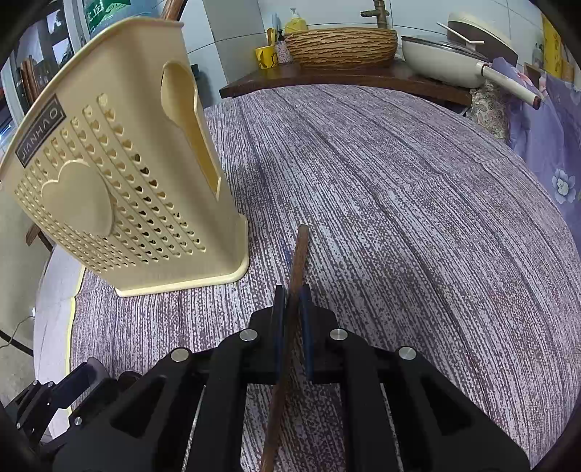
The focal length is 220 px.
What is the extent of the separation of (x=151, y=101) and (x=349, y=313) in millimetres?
139

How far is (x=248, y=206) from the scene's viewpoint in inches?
7.50

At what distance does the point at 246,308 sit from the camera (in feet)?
0.437

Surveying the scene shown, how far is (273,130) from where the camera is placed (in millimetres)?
281

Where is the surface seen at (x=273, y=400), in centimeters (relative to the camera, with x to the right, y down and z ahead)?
(-0.9, 8.6, 9.3)

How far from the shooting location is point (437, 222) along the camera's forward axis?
0.484 feet

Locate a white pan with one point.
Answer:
(446,61)

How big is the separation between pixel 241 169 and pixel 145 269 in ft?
0.473

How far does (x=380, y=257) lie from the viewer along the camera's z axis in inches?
5.49

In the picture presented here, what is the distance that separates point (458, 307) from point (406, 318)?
0.123 feet

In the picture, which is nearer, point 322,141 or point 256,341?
point 256,341

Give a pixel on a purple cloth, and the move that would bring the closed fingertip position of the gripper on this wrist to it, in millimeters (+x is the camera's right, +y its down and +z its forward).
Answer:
[399,189], offset (92, -75, 43)

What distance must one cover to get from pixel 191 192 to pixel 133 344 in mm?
129

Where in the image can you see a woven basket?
[341, 43]

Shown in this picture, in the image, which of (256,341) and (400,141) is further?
(400,141)

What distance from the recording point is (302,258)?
144 millimetres

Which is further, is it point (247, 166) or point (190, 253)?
point (247, 166)

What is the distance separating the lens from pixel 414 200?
0.165 meters

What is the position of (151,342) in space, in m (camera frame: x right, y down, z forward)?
(-0.099, 0.077, 0.124)

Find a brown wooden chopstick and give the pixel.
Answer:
(296, 261)

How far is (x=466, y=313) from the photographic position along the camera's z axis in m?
0.101
